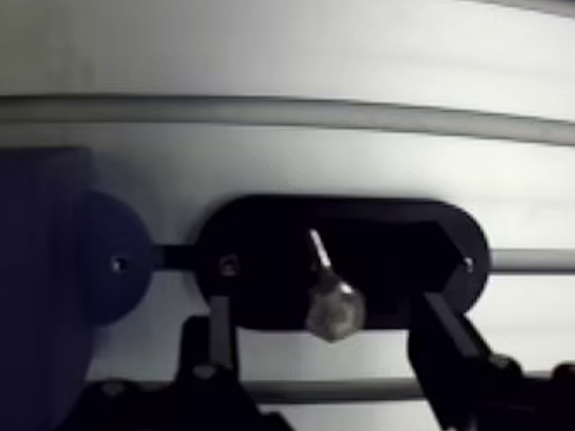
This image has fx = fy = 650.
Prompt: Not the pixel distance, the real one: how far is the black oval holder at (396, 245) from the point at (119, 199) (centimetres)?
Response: 9.4

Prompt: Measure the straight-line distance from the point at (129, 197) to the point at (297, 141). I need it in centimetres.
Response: 5.9

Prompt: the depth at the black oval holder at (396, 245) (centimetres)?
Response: 21.8

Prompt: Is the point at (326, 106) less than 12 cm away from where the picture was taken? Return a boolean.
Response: False

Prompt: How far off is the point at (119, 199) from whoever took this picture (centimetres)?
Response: 21.1

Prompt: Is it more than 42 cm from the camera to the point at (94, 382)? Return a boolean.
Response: False

